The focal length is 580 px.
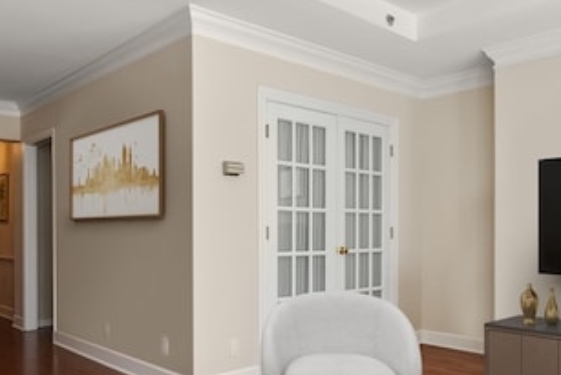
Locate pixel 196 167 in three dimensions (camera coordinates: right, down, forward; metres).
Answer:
(-0.60, -0.14, 4.13)

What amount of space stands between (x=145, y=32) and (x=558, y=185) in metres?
3.34

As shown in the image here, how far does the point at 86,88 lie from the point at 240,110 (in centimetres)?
190

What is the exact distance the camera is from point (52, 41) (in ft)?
15.4

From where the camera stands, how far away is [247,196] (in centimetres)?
445

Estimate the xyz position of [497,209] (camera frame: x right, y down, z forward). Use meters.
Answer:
(1.83, 0.20, 4.99)

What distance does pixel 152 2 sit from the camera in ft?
13.1

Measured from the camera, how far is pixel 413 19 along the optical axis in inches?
191

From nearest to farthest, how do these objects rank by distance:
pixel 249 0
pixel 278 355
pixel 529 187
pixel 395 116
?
pixel 278 355
pixel 249 0
pixel 529 187
pixel 395 116

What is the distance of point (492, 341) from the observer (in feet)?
13.8

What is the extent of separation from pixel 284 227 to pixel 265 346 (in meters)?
1.71

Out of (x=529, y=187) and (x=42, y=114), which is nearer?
(x=529, y=187)

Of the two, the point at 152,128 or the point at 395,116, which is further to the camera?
the point at 395,116

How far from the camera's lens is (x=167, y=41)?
14.5 feet

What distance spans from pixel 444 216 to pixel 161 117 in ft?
9.96

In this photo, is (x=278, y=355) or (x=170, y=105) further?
(x=170, y=105)

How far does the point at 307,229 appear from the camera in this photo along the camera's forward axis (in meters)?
4.94

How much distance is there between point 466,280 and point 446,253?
341 millimetres

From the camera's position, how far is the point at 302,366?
10.0 feet

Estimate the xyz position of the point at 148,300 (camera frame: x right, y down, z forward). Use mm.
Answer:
(-1043, 899, 4481)

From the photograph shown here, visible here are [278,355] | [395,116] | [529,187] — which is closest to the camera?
[278,355]

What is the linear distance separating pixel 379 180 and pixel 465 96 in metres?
1.17

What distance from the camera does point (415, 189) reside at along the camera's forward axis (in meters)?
6.07
